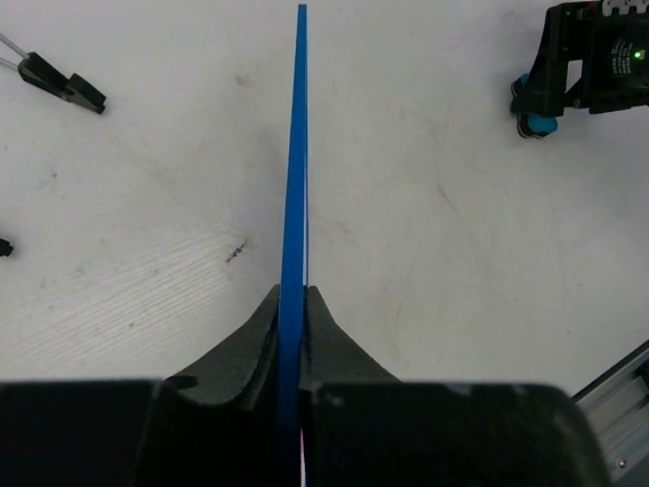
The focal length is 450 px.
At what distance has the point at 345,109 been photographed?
1.520ft

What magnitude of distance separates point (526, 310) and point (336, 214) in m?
0.226

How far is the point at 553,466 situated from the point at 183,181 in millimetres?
408

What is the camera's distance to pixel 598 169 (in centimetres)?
53.7

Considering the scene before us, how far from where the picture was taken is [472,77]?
20.24 inches

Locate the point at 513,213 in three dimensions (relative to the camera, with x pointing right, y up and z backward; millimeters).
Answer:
(206, 33, -493)

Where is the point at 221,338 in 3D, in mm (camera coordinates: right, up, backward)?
(-90, -83, -390)

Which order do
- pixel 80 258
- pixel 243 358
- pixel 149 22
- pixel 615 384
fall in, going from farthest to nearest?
1. pixel 615 384
2. pixel 149 22
3. pixel 80 258
4. pixel 243 358

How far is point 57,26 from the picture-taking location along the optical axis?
0.402 metres

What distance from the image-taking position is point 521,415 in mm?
33

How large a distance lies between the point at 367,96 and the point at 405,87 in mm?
47

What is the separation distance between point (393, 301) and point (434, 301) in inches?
1.73

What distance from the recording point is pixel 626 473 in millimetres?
473

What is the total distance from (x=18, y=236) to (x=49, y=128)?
0.320ft

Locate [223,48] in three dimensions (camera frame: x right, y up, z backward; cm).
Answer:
(-10.0, 19.3, -44.1)

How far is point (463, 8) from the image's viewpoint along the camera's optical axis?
53.0cm

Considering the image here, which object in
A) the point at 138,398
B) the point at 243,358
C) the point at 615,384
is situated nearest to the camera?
the point at 138,398

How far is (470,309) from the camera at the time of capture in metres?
0.458

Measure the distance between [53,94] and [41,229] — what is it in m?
0.122

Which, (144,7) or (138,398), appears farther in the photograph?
(144,7)

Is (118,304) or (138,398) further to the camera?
(118,304)

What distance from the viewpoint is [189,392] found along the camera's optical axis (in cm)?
6.6

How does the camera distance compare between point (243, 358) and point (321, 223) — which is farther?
point (321, 223)
